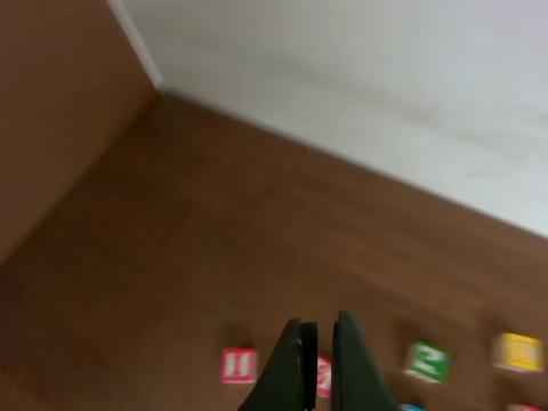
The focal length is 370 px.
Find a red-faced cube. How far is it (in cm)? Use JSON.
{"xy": [238, 357], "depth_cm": 37.5}
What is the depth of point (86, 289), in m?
0.446
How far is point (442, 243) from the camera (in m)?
0.462
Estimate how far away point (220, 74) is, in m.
0.506
